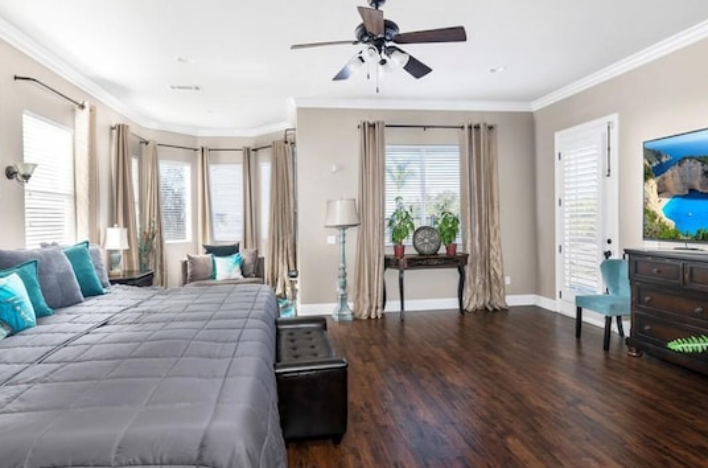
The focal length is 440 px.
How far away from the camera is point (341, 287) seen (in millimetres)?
5751

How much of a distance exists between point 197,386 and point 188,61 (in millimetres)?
3824

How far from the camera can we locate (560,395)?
322cm

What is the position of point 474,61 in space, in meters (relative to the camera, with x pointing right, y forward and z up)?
(1.27, 4.71, 1.82)

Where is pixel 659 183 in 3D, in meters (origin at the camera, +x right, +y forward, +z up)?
(2.94, 4.32, 0.49)

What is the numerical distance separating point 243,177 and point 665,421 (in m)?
6.64

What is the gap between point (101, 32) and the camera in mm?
3742

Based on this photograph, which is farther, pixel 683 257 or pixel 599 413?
pixel 683 257

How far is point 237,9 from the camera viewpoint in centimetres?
342

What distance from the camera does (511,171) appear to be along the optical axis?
21.2 ft

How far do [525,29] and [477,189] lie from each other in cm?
258

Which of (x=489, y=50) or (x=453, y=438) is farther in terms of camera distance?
(x=489, y=50)

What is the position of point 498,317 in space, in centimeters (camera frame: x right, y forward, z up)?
(189, 575, -110)

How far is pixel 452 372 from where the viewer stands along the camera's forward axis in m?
3.75

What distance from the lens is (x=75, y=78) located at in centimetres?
468

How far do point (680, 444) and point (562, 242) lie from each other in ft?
12.1

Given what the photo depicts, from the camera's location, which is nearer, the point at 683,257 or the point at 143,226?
the point at 683,257

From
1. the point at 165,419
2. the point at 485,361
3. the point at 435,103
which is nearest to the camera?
the point at 165,419

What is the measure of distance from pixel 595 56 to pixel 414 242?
2.93m

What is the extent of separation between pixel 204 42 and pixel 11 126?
181 centimetres

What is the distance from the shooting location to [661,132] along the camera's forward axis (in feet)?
14.5

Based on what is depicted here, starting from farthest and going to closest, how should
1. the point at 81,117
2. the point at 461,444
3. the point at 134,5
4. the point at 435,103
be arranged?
the point at 435,103 > the point at 81,117 > the point at 134,5 > the point at 461,444

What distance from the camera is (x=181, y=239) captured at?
7592mm
